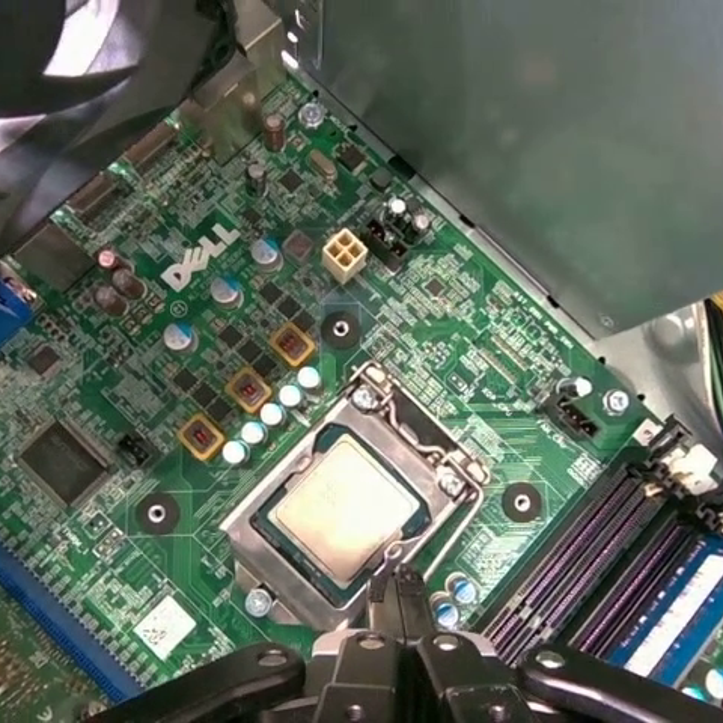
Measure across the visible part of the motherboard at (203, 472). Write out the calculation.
Physical span ~ 16.3 cm
Edge pixels: (54, 628), (449, 218)
Span in the image = sqrt((449 - 54)**2 + (628 - 218)**2) = 569 px
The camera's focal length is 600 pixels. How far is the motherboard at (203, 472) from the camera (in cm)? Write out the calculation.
Depth = focal length * physical span / span in the image = 600 * 16.3 / 569 = 17.2 cm
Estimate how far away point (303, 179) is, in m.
0.190
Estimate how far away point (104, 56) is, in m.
0.122
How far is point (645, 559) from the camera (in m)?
0.173
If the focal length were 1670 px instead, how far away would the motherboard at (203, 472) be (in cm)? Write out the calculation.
Depth = focal length * physical span / span in the image = 1670 * 16.3 / 569 = 47.8 cm
